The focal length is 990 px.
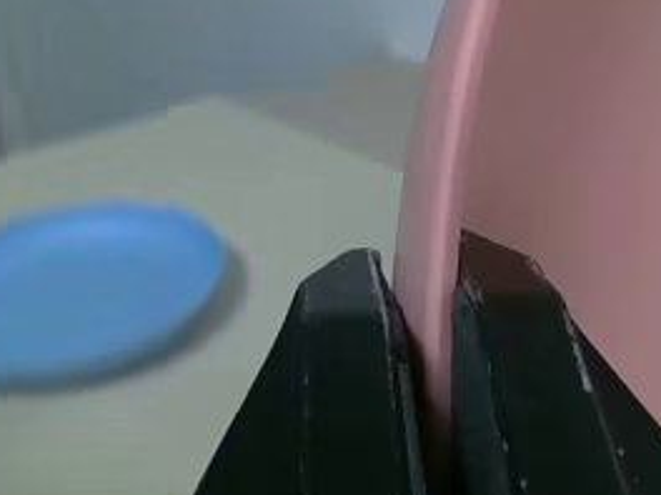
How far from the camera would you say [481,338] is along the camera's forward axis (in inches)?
2.85

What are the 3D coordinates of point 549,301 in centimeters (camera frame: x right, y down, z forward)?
(1.7, 0.4, 7.5)

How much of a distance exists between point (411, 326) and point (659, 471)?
0.070 feet

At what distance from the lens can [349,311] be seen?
0.075 metres

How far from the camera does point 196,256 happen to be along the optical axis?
611 mm

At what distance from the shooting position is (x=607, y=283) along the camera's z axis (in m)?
0.120

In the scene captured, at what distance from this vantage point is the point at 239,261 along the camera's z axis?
2.052ft

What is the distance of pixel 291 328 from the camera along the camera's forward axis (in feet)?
0.245

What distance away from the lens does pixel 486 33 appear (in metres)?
0.080

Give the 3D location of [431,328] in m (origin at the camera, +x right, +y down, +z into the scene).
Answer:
(0.008, 0.006, 0.077)

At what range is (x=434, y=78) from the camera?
82 mm

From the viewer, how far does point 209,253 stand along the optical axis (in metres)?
0.605

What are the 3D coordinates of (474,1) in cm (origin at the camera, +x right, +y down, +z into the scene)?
(1.2, -2.0, 8.0)

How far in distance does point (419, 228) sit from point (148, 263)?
55.4cm
